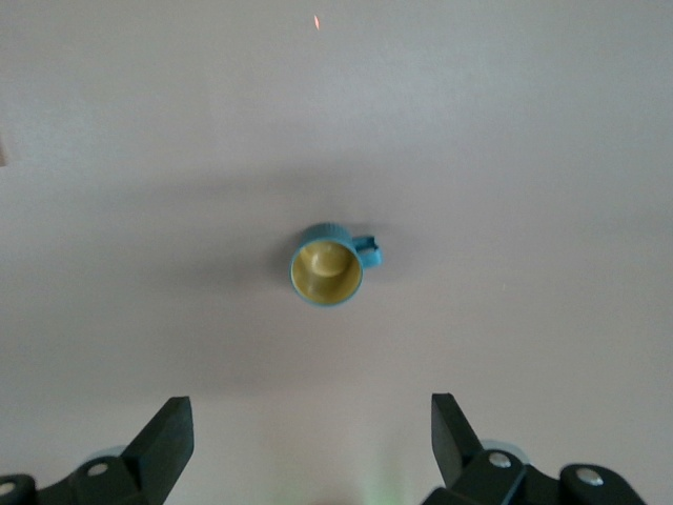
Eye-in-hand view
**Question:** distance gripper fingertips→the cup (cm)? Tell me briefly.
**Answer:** Estimated at 38.6 cm.

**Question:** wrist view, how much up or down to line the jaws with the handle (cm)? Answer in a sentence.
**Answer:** Offset is 2.1 cm up.

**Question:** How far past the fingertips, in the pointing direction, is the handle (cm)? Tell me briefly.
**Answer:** The handle: 32.4 cm.

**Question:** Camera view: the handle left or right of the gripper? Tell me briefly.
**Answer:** Right.

